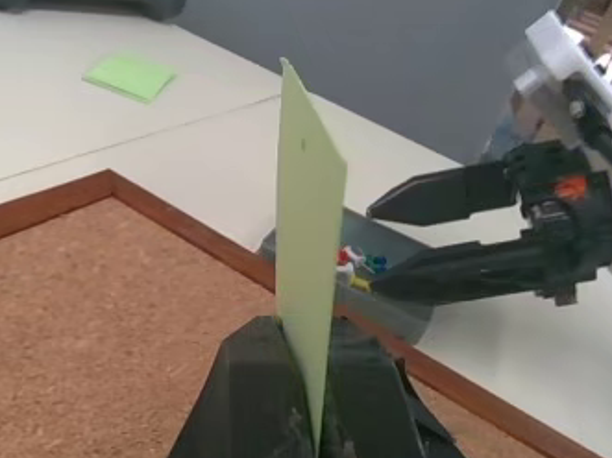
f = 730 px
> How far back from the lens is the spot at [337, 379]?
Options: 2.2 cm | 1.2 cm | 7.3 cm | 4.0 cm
7.3 cm
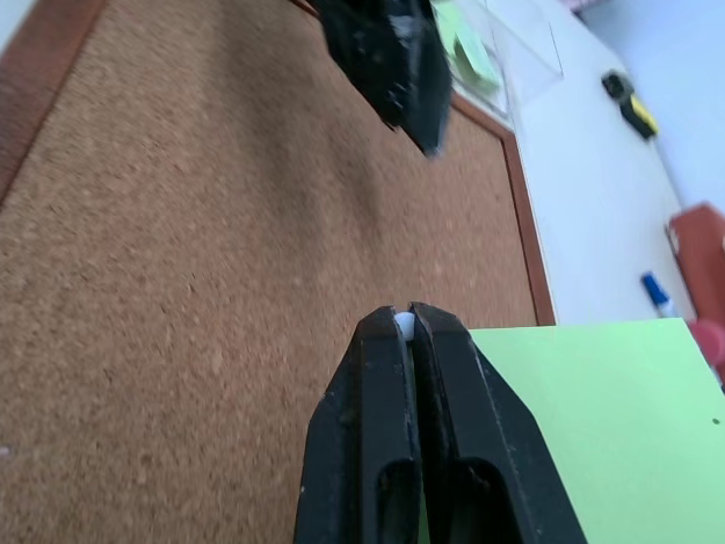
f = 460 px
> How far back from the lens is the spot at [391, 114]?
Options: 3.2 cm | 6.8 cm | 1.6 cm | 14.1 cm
14.1 cm
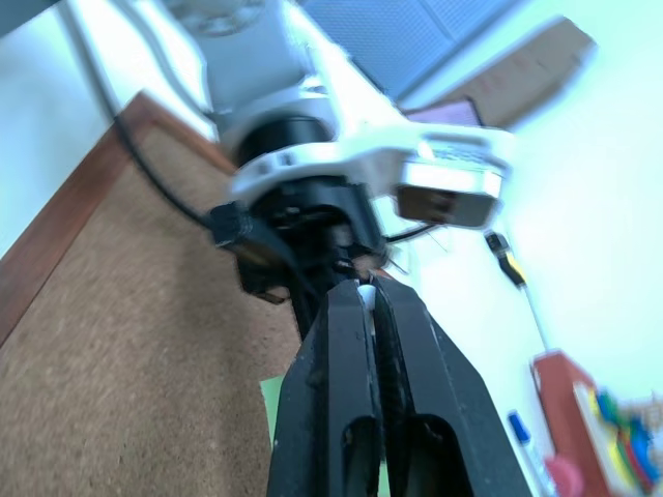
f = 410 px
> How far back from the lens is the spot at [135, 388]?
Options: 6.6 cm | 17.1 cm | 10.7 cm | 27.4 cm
17.1 cm
